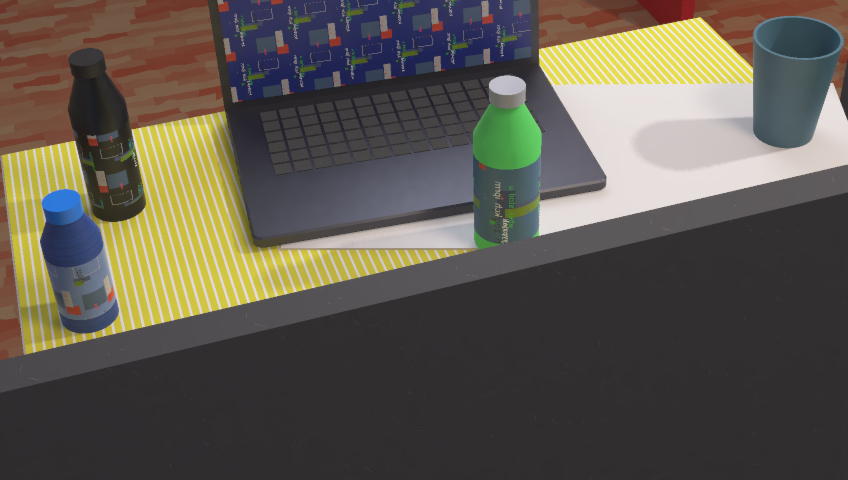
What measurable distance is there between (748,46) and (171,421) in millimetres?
2665

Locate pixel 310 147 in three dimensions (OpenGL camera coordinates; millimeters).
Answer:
(-109, 89, -1264)

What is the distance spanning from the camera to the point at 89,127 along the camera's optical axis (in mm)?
1141

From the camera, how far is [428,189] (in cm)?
120.3

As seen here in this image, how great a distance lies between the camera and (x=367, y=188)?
1.208 meters

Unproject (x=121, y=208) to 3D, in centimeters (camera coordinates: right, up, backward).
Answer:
(-27.6, 2.9, -119.7)

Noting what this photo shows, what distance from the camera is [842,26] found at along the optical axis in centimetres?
309.9

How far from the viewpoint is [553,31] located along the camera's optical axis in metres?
3.128

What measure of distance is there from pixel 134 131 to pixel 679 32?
0.596 m

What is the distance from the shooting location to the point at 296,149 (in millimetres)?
1262

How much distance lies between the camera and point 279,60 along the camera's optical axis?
4.281ft

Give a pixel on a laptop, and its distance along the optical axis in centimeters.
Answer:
(377,109), 131.1 centimeters

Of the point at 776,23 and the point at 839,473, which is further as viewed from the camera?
the point at 776,23

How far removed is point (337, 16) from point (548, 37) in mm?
1869

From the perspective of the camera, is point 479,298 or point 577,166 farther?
point 577,166

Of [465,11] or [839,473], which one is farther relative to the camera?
[465,11]

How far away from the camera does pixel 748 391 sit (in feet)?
2.268

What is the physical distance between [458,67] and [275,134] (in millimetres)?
208
